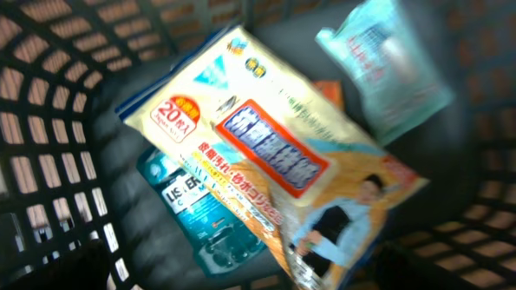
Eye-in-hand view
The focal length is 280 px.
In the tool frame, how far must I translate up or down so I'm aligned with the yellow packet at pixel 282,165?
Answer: Move the gripper 0.9 in down.
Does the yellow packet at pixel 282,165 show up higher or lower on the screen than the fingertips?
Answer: The yellow packet at pixel 282,165 is higher in the picture.
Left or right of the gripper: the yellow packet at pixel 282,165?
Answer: Hmm, right.
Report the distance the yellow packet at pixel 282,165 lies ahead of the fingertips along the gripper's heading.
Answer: 4.4 in or so.
